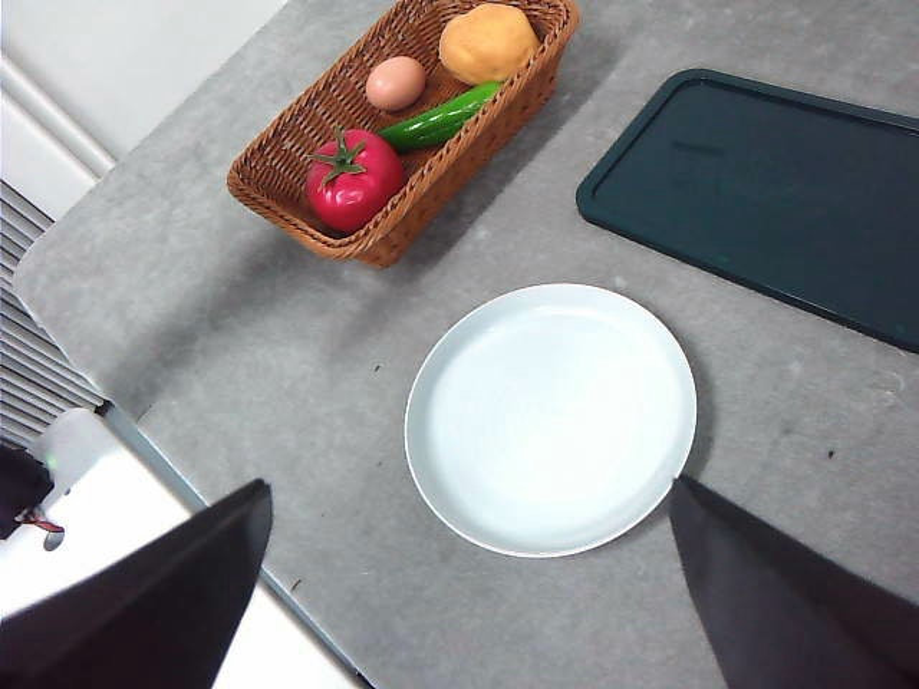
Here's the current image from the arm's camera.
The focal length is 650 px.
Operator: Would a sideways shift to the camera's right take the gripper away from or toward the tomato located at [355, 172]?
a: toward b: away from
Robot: b
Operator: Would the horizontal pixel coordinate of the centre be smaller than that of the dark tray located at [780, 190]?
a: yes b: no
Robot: a
